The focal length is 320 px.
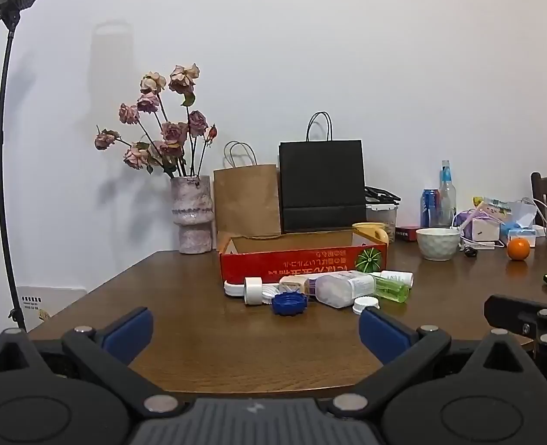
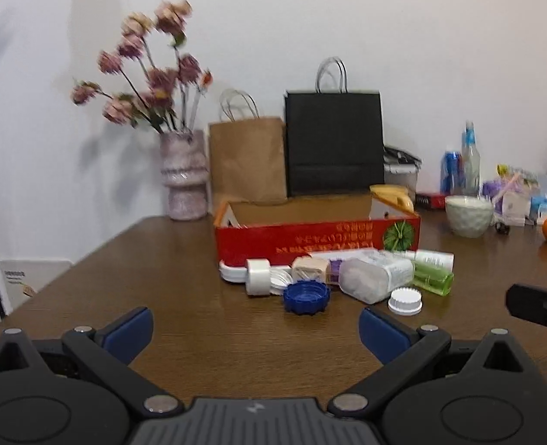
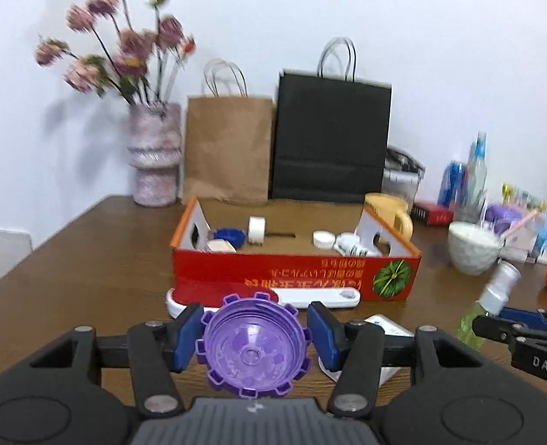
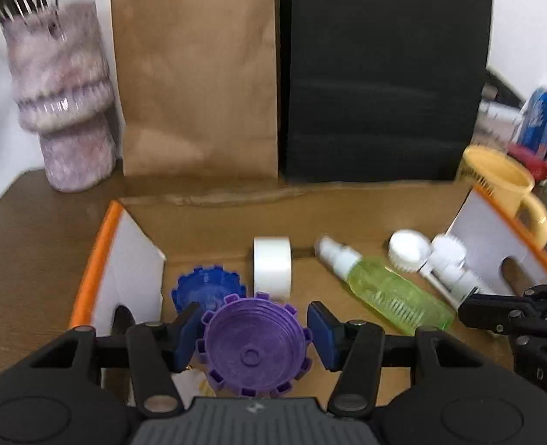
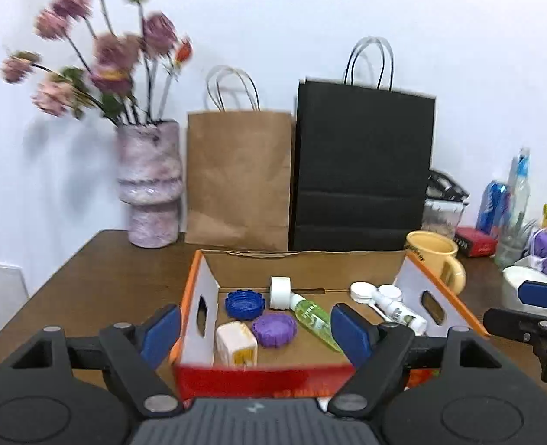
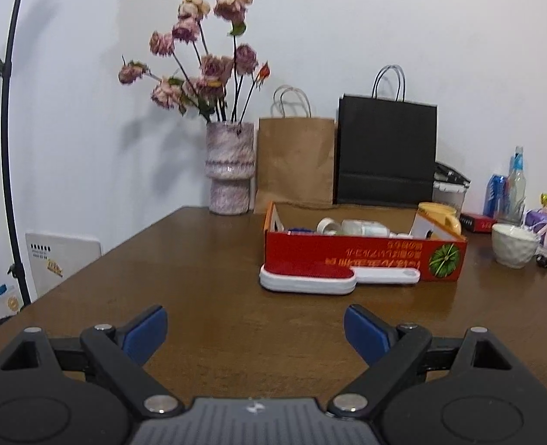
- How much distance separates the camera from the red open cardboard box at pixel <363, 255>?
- 0.463 m
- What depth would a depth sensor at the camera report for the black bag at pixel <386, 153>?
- 0.762 m
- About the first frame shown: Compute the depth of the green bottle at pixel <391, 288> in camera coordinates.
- 0.493 m
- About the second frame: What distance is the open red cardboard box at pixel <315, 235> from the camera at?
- 0.491 m
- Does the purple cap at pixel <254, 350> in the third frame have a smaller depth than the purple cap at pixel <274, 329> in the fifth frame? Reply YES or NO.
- YES
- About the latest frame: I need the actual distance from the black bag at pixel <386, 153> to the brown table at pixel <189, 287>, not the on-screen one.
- 0.582 m
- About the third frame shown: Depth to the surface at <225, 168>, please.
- 0.744 m
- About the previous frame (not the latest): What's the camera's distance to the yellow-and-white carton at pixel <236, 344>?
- 0.319 m
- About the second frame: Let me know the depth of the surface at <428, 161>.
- 0.929 m
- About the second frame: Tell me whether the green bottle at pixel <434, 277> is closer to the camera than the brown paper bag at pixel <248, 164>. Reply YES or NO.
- YES
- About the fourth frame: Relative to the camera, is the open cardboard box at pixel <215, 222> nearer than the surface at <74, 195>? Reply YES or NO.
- YES
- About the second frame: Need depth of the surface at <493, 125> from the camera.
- 0.892 m
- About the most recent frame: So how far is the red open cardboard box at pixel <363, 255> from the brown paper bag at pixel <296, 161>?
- 0.433 m
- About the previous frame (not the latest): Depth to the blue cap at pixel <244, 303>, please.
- 0.423 m
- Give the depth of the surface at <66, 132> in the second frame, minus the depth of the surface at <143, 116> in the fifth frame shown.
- 0.318 m
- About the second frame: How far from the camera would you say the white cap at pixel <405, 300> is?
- 0.339 m
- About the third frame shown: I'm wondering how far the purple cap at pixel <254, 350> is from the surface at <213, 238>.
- 0.425 m
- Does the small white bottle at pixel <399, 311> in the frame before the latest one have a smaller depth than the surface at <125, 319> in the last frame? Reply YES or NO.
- NO
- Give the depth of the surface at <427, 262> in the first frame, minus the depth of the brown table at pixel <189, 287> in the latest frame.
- 0.288 m
